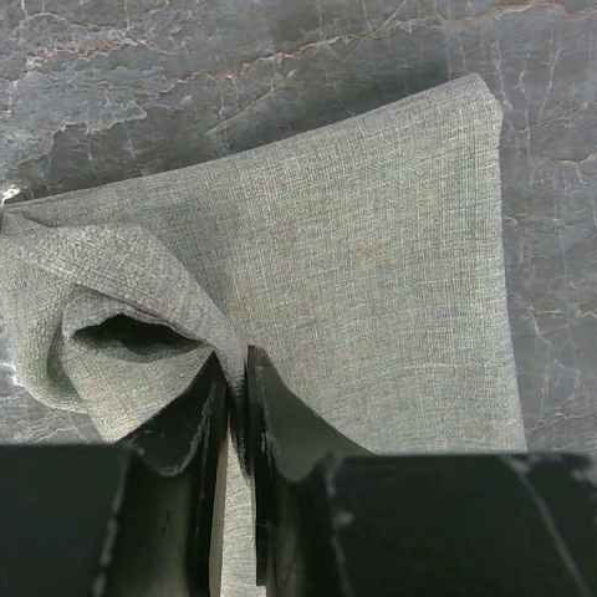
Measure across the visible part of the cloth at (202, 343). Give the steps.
True span ≈ 17.4 cm
Edge pixels: (31, 391), (502, 261)
Apparent span = sqrt((502 - 31)^2 + (391 - 261)^2) = 489 px
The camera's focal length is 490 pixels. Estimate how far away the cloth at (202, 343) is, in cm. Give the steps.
Depth = focal length * true span / apparent span = 490 * 17.4 / 489 = 17.4 cm
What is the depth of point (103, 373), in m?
0.16
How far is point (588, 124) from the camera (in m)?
0.18
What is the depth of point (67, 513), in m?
0.03
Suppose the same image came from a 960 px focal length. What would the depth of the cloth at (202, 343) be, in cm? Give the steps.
Depth = focal length * true span / apparent span = 960 * 17.4 / 489 = 34.2 cm
